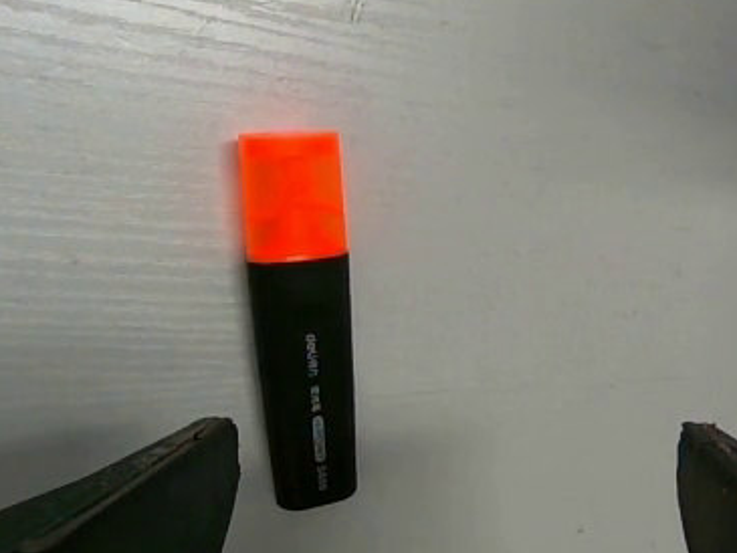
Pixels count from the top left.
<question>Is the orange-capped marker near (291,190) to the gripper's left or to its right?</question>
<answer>left</answer>
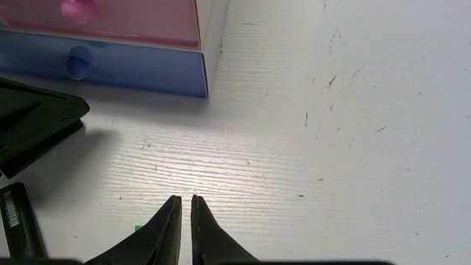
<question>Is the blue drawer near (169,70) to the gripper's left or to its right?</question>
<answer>left</answer>
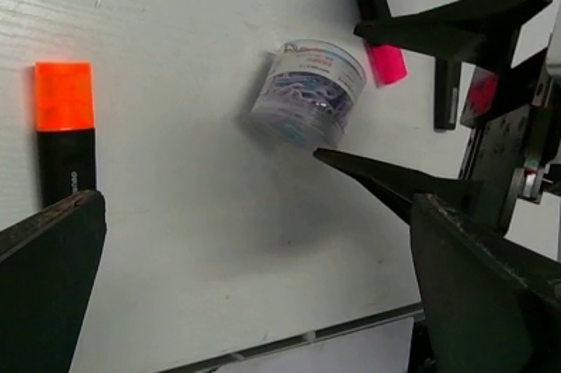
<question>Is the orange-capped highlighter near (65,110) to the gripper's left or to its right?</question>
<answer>left</answer>
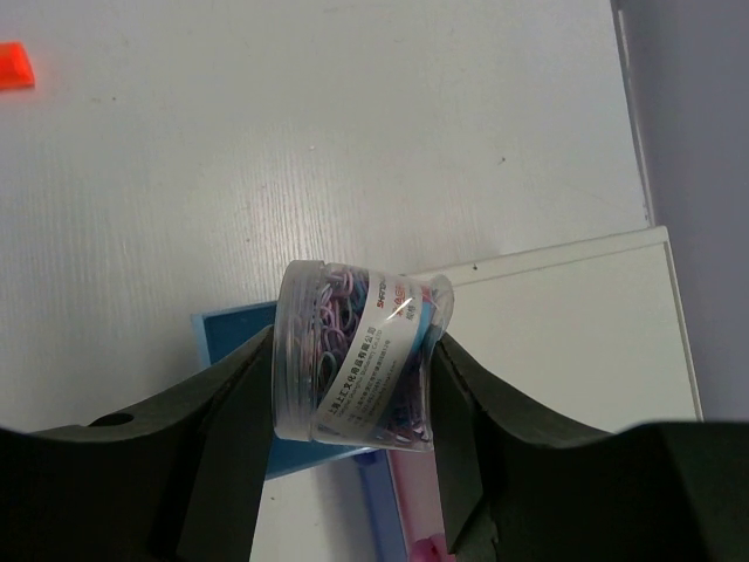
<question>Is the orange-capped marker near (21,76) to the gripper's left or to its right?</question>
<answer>left</answer>
